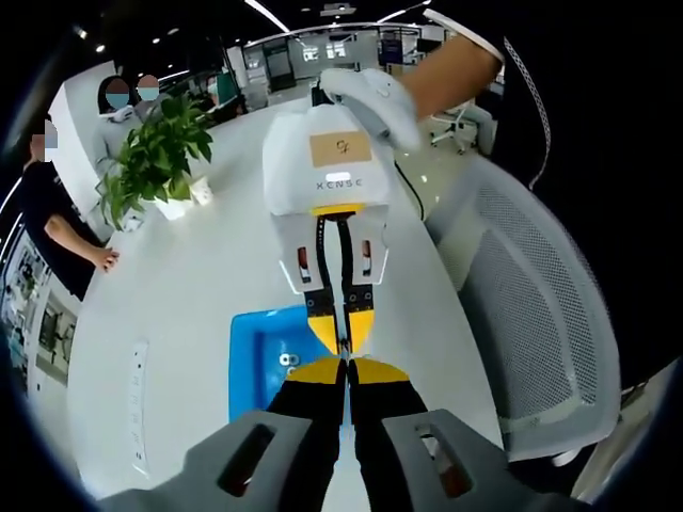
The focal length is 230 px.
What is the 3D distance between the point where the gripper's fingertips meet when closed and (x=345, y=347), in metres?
0.074

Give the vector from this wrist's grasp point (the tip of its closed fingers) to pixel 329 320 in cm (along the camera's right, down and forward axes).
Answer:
(-1.7, -1.0, 5.6)

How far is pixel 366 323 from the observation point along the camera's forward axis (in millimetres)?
176

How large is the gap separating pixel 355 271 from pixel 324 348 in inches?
6.32

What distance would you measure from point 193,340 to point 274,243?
0.768ft

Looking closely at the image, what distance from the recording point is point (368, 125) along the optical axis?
93 millimetres

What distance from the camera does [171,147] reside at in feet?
1.233

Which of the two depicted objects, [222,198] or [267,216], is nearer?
[267,216]

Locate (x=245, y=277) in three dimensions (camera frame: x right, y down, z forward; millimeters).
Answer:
(-175, 34, 368)

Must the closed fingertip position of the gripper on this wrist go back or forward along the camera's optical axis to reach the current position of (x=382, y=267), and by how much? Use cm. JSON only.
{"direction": "forward", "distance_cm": 5.3}

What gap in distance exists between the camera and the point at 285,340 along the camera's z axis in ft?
0.950

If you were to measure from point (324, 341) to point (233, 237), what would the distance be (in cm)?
36.3

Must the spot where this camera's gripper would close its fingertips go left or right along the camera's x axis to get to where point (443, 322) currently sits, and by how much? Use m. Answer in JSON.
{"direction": "right", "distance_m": 0.131}

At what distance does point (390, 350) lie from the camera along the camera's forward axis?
0.885 feet

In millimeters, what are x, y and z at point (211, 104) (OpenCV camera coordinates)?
(-953, -1098, 1112)

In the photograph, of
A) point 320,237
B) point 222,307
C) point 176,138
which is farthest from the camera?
point 176,138

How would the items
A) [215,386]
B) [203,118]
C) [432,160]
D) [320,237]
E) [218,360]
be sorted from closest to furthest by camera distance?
1. [320,237]
2. [215,386]
3. [218,360]
4. [203,118]
5. [432,160]

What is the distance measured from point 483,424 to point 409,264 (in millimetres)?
267

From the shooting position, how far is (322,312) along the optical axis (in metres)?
0.170

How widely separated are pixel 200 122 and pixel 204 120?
23 mm

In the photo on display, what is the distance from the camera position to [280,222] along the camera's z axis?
0.500 feet

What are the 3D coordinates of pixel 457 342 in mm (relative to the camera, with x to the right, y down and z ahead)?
(149, 114, 262)

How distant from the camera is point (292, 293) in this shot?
339 millimetres

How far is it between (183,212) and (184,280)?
281 mm

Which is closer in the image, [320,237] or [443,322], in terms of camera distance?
[320,237]

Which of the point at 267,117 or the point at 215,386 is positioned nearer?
the point at 215,386

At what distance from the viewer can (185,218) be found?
0.523m
